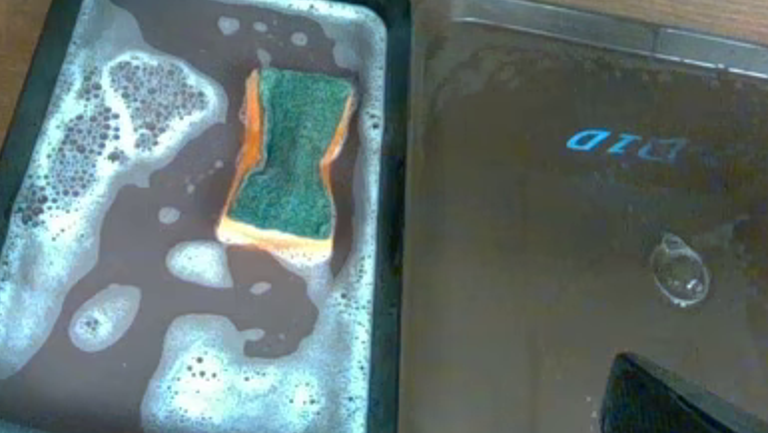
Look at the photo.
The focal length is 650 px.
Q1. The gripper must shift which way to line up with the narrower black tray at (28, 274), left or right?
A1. left

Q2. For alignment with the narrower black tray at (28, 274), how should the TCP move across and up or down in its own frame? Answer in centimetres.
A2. 11.9 to the left, 10.2 down

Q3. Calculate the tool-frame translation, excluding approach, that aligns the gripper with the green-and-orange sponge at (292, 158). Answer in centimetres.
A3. 0.1 to the right, 6.7 down

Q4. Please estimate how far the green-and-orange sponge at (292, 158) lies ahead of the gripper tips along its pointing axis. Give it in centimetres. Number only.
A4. 22.1

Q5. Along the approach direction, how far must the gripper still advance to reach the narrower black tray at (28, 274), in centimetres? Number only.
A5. 17.1

